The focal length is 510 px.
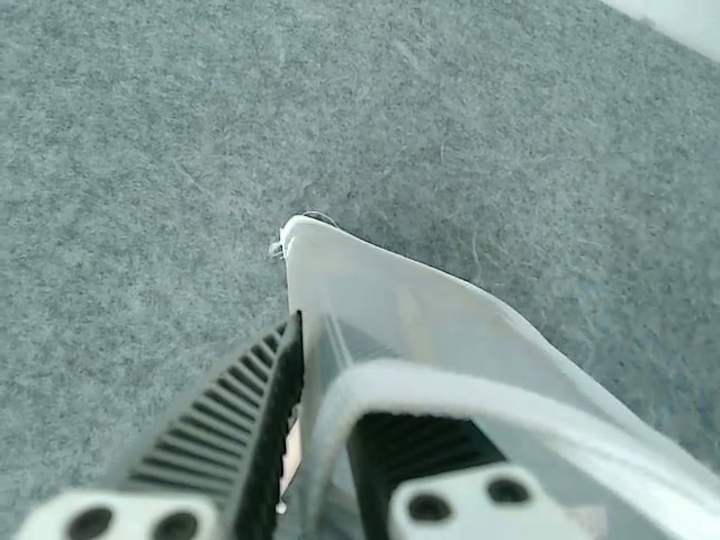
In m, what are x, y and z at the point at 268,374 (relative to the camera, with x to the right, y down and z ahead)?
(-0.021, 0.023, 0.115)

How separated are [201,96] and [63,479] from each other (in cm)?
21.2

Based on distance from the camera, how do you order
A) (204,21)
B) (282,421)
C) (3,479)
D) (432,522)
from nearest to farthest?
(432,522) < (282,421) < (3,479) < (204,21)

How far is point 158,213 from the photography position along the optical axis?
0.27 metres

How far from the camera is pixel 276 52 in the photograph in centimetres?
31.3

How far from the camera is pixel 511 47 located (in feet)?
1.18

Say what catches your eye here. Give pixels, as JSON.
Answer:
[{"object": "translucent white pouch", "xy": [450, 326]}]

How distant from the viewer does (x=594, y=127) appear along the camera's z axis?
1.190 ft

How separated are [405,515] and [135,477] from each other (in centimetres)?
4.5

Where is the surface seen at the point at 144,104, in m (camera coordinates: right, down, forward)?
(-0.120, -0.095, 0.285)

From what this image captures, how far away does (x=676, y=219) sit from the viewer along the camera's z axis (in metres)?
0.36

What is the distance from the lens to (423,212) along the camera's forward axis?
0.31 m

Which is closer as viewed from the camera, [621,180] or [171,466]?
[171,466]

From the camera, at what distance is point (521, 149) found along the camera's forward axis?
1.124ft

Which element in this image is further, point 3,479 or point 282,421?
point 3,479

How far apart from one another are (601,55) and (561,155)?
9.5cm

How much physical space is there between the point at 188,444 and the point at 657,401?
0.31 meters

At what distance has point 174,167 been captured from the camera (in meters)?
0.28
